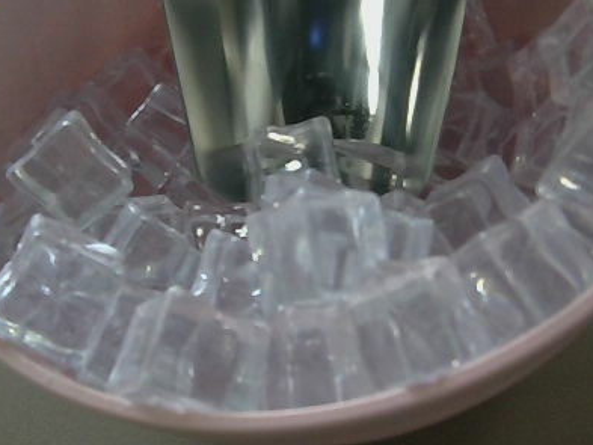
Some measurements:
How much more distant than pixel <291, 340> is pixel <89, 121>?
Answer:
about 8.8 cm
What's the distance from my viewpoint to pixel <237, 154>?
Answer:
about 20.7 cm
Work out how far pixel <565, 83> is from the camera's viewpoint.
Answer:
about 18.7 cm
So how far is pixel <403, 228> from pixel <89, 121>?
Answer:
about 11.7 cm
